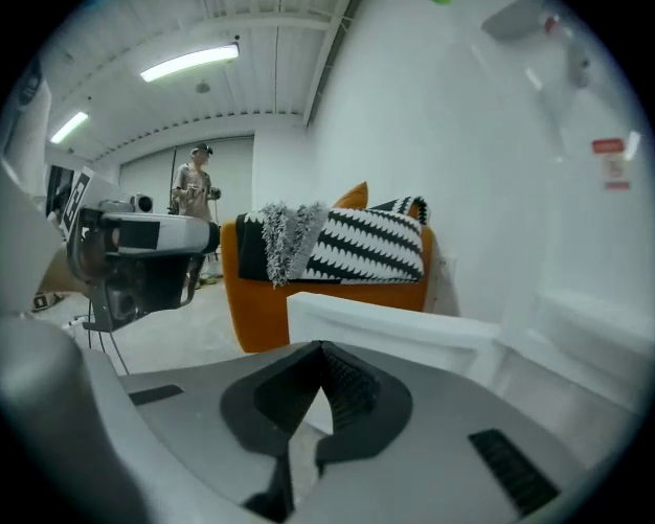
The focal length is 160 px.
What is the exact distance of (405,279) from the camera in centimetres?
41.7

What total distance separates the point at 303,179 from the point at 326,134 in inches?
40.32

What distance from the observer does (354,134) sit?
40.46 inches

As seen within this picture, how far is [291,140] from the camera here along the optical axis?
8.002 ft

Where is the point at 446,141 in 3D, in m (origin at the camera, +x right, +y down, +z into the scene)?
(0.403, -0.408, 0.387)

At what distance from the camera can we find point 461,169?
0.363m

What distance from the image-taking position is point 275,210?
13.98 inches

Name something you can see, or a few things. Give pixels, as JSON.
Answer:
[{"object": "door", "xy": [390, 323]}, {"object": "person", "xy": [194, 187]}]

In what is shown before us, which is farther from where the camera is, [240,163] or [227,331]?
[240,163]

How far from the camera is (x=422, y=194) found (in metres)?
0.539

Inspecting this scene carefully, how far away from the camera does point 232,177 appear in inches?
96.11

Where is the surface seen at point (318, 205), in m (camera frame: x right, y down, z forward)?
(-0.022, -0.142, 0.384)

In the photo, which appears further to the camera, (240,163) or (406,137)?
(240,163)

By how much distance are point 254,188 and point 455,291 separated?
9.595 feet

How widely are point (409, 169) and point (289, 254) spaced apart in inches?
24.76

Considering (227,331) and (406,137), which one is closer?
(406,137)

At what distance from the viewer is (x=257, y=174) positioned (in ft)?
7.886

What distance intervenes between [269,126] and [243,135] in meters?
0.539
